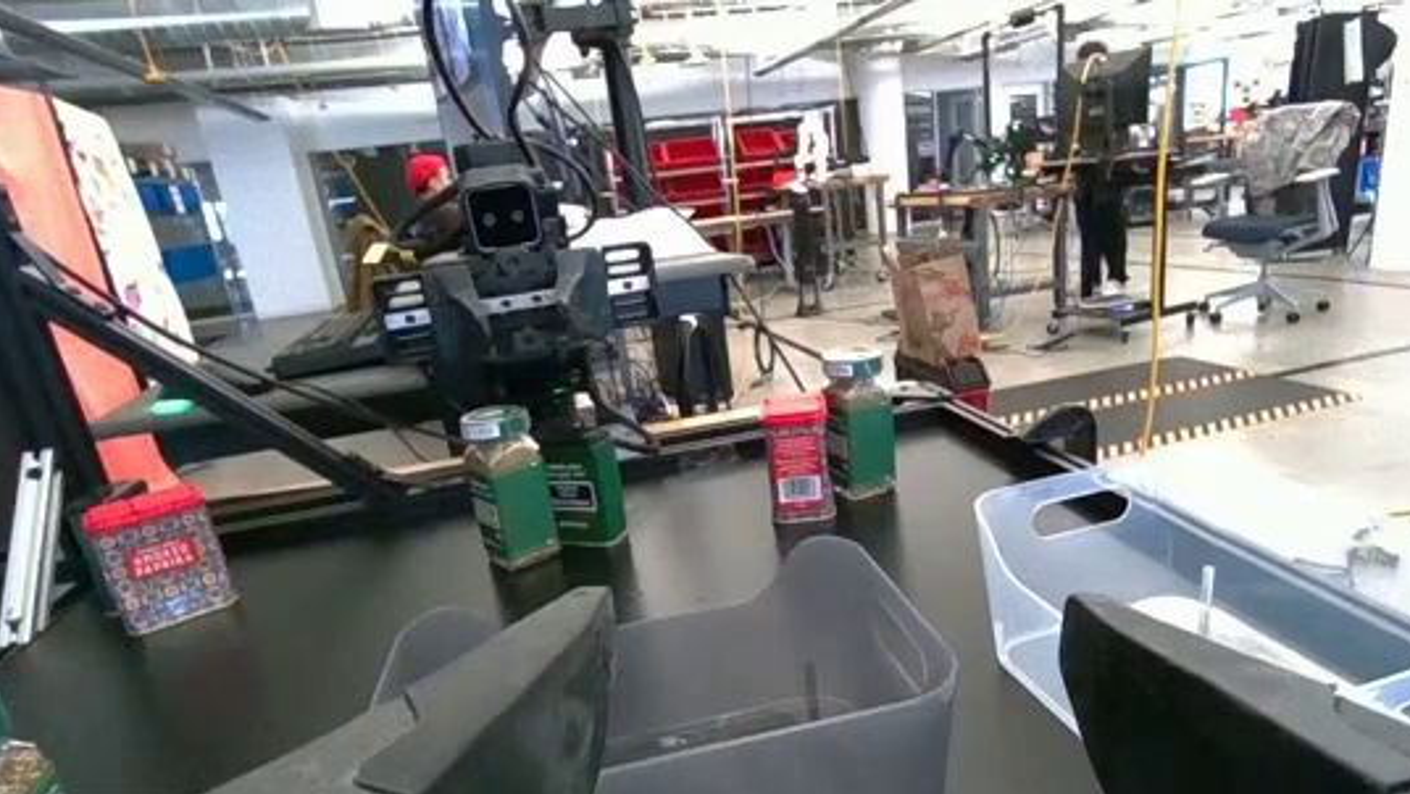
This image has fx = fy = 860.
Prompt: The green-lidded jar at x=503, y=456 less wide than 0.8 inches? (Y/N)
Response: N

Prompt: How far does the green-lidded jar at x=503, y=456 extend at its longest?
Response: approximately 5 inches

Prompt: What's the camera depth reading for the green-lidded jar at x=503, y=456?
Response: approximately 23 inches

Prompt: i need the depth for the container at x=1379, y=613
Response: approximately 15 inches

